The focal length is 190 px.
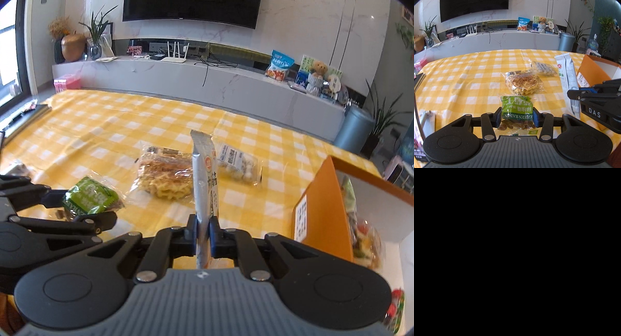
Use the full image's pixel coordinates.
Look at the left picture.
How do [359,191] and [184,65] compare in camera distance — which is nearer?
[359,191]

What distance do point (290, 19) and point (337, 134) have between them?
1.02 m

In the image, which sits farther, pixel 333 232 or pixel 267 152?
pixel 267 152

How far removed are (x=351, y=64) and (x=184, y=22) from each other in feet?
4.92

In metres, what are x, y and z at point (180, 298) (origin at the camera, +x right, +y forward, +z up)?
(-0.007, 0.046, -0.035)

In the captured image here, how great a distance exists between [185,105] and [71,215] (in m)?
0.42

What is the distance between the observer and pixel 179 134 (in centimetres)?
38.7

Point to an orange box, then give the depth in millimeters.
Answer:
(326, 207), 170 millimeters

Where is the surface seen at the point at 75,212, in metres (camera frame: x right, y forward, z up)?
(-0.119, 0.146, -0.035)

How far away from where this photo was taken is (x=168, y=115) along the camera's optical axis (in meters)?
0.44

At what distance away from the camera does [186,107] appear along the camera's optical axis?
491 mm

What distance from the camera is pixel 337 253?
12.1 centimetres

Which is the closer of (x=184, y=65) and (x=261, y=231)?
(x=261, y=231)

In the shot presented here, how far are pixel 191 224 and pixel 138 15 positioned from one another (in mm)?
1929

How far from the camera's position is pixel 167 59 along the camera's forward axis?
1.42 m

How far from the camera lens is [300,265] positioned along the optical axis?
5.7 centimetres

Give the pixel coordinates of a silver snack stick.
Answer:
(205,181)

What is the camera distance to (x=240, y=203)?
27.4 cm

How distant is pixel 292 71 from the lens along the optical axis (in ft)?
4.47
